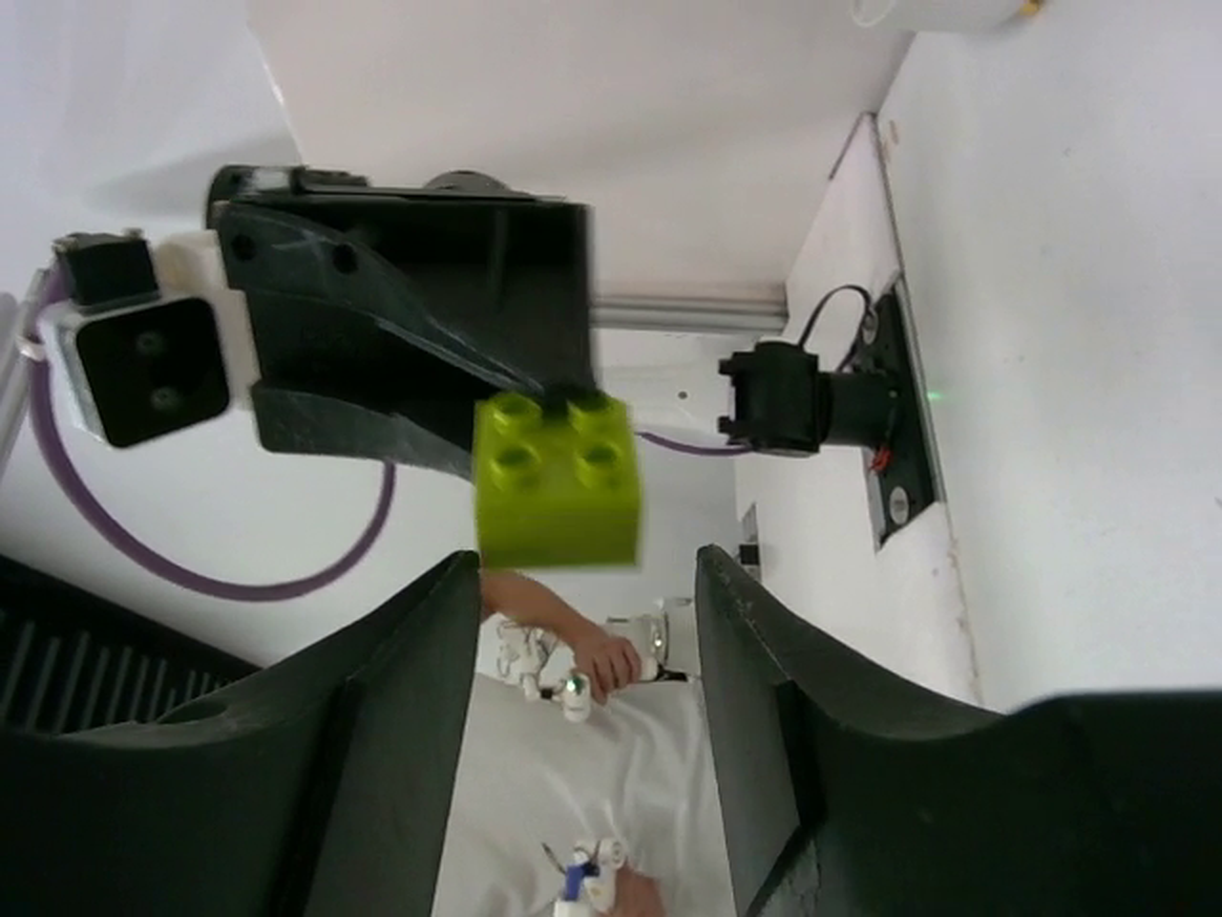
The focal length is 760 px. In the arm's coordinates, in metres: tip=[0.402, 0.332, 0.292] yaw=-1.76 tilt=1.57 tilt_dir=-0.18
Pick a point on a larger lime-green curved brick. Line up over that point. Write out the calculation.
Larger lime-green curved brick: pixel (558, 478)
Where the gripper would land: (588, 561)
Error right in the image ≈ 0.017 m (measured in the arm's xy plane; from this camera angle, the point appears left of the landing spot)
Error up in the image ≈ 0.006 m
Image right, in the arm's axes = (cos(yaw), sin(yaw)) = (cos(-1.76), sin(-1.76)) = (-0.188, -0.982)
Image up, in the arm's axes = (-sin(yaw), cos(yaw)) = (0.982, -0.188)
Move = error right × image right + error up × image up = 0.017 × (-0.188, -0.982) + 0.006 × (0.982, -0.188) = (0.003, -0.018) m
Target = tip + move = (0.402, 0.332) + (0.003, -0.018) = (0.405, 0.314) m
Length of the move = √(0.003² + (-0.018)²) = 0.018 m
Lined up before moving (within 0.02 m)? 0.018 < 0.02, so yes
